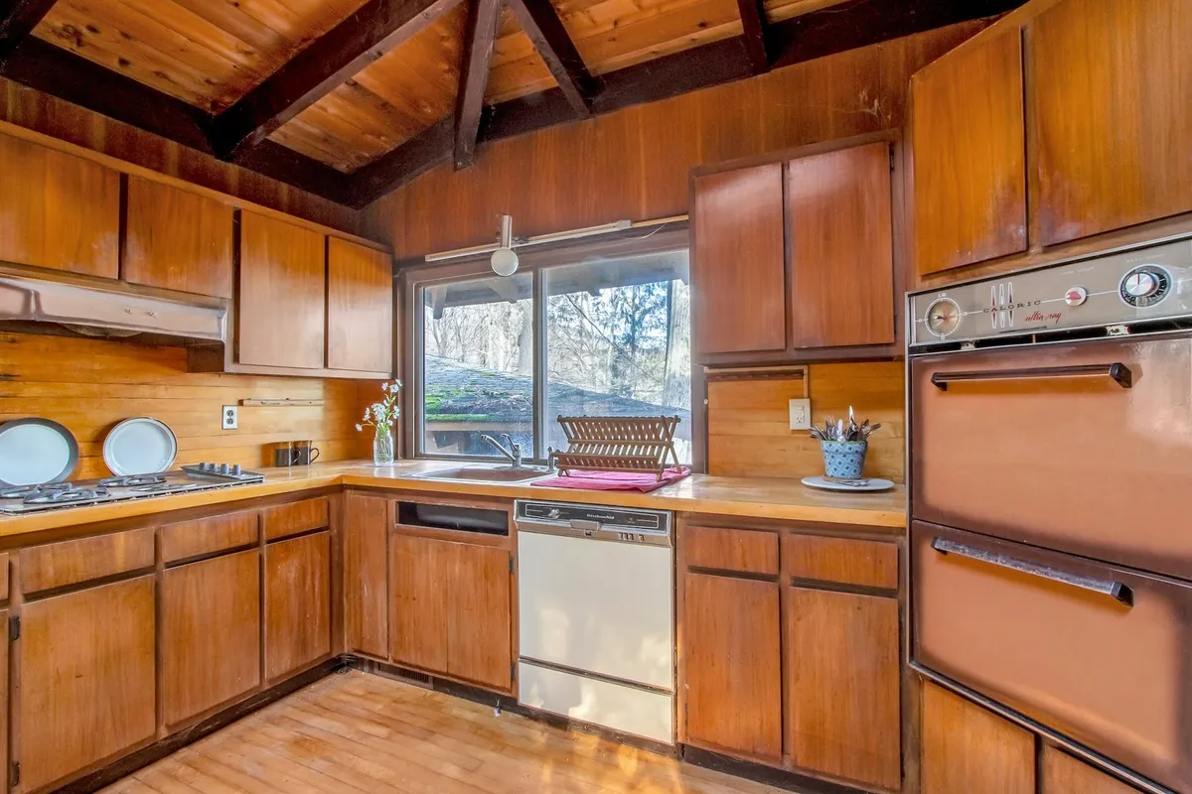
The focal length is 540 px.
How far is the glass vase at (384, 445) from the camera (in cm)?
293.4
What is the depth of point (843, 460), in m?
1.950
